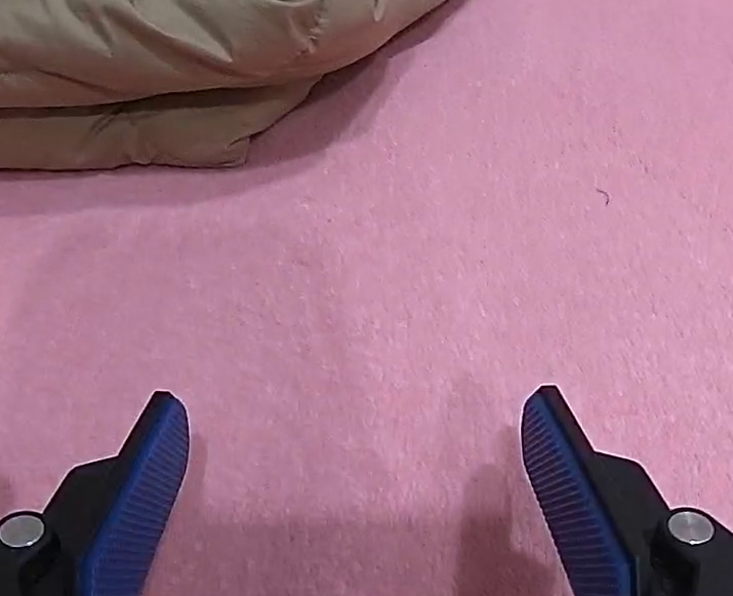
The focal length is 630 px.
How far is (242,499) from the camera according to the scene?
13.5cm

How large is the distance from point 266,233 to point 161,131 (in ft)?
0.176

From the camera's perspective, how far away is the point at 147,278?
180mm

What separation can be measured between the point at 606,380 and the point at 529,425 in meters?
0.044

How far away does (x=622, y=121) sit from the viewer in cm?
22.4

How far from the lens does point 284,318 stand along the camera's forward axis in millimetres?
169

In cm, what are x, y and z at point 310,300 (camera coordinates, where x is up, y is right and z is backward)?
(-0.1, -1.5, -17.2)

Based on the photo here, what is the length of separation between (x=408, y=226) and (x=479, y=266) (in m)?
0.026

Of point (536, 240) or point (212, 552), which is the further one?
point (536, 240)

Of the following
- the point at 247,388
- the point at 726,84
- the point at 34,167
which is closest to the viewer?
the point at 247,388

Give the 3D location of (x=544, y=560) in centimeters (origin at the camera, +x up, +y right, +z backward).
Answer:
(-5.6, 3.8, -12.3)

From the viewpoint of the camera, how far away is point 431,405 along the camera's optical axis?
0.149 m

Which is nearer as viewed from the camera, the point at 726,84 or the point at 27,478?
the point at 27,478

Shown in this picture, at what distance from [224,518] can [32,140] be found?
153 millimetres

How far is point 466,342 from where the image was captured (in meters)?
0.161

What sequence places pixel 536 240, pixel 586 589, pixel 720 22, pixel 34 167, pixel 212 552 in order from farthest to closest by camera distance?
pixel 720 22
pixel 34 167
pixel 536 240
pixel 212 552
pixel 586 589

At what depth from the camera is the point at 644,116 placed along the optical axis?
22.7cm

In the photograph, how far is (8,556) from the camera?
6.9 centimetres

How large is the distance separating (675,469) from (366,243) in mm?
106

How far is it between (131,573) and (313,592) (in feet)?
0.152

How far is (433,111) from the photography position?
0.231 metres

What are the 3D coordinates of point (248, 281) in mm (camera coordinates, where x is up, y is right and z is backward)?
(4, -33, -178)

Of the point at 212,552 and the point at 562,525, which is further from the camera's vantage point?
the point at 212,552
